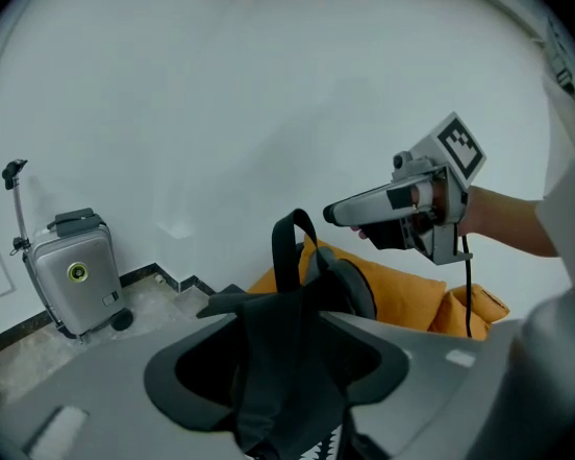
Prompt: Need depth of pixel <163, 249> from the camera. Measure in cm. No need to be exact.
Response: About 88 centimeters.

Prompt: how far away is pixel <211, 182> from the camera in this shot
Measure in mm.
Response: About 764 millimeters.

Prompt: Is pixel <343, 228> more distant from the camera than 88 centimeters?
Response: No.

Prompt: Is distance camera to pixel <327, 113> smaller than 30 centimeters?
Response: No.

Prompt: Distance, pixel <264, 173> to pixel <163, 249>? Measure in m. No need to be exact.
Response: About 0.85 meters.

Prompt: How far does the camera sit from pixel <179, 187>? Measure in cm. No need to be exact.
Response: About 84 centimeters.

